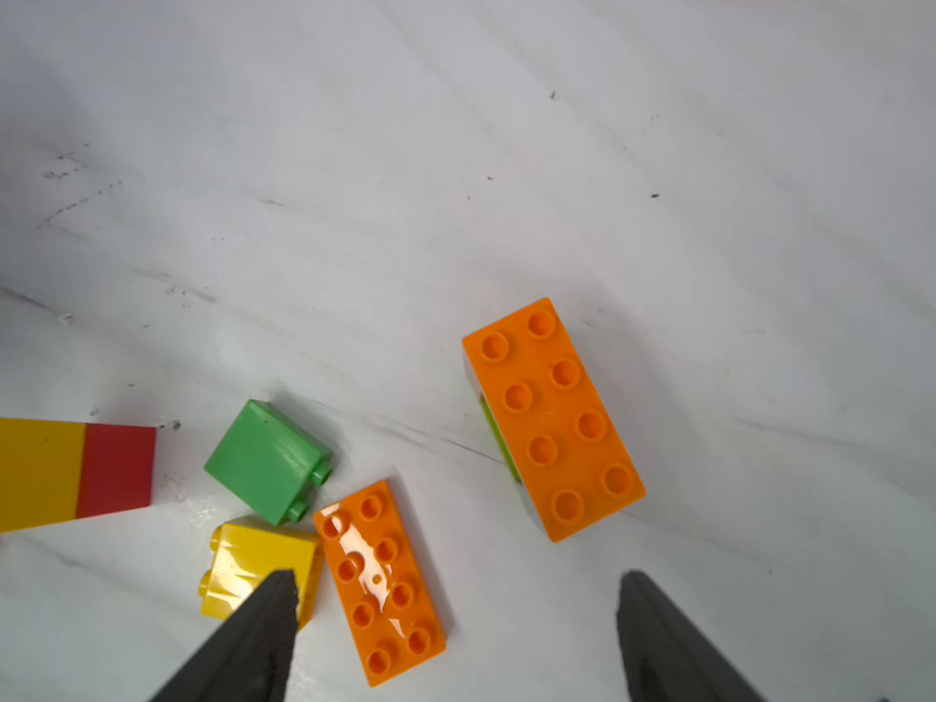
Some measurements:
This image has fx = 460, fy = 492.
depth of the green brick at (267, 460) - 18.2 cm
the green brick at (267, 460) grasp width - 4.0 cm
the studded orange top brick at (573, 463) observed depth - 13.6 cm
width (the studded orange top brick at (573, 463)) - 3.2 cm
